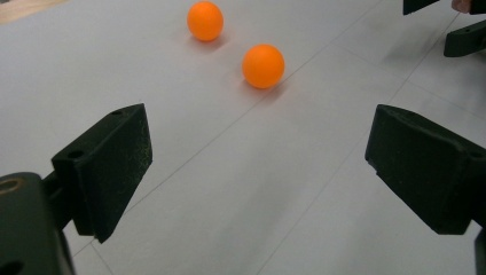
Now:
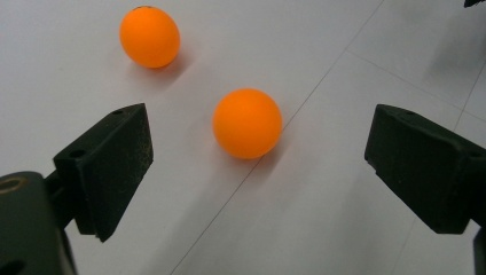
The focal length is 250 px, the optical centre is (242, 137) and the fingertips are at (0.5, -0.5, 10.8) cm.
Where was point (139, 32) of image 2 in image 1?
[200, 14]
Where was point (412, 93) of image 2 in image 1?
[372, 69]
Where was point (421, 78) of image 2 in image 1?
[380, 61]
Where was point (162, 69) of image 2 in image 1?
[209, 42]
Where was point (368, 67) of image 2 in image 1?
[345, 53]
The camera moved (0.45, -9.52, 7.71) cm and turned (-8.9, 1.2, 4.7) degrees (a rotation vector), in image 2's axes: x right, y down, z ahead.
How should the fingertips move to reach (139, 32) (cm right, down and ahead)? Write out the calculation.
Same point in image 1: (200, 14)
Lens distortion: small
Corrected for the turn = (200, 14) rotated by (8.9, -1.2, -4.7) degrees = (178, -35)
Shift in y = -35 - 32 = -67 px
Pixels from centre = -35 - 137 = -172 px
Depth = (focal length * move down - pixels from centre * move ahead) / shift = (250 * (-9.52) - (-172) * 7.71) / (-67) = (-2380 - (-1326.12)) / (-67) = -1053.88 / (-67) = 15.7 cm
Right of the camera ≈ -6.6 cm
Down from the camera ≈ -6.7 cm
Offset = (right, down, depth) - fingertips = (-6.6, -6.7, 15.7) - (0.5, -0.5, 10.8) = (-7.1, -6.2, 4.9) cm
Is that point where the fingertips would close? no
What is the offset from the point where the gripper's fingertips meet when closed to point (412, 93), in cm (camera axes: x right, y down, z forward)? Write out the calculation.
Same point in image 1: (372, 69)
Lens distortion: small
Corrected for the turn = (372, 69) rotated by (8.9, -1.2, -4.7) degrees = (365, 15)
Shift in y = 15 - 93 = -78 px
Pixels from centre = 15 - 137 = -122 px
Depth = (focal length * move down - pixels from centre * move ahead) / shift = (250 * (-9.52) - (-122) * 7.71) / (-78) = (-2380 - (-940.62)) / (-78) = -1439.38 / (-78) = 18.5 cm
Right of the camera = (x - centre x) * depth / focal length = (412 - 242) * 18.5 / 250 = 12.6 cm
Down from the camera = (y - centre y) * depth / focal length = (93 - 137) * 18.5 / 250 = -3.3 cm
Offset = (right, down, depth) - fingertips = (12.6, -3.3, 18.5) - (0.5, -0.5, 10.8) = (12.1, -2.8, 7.7) cm
Is that point where the fingertips would close? no
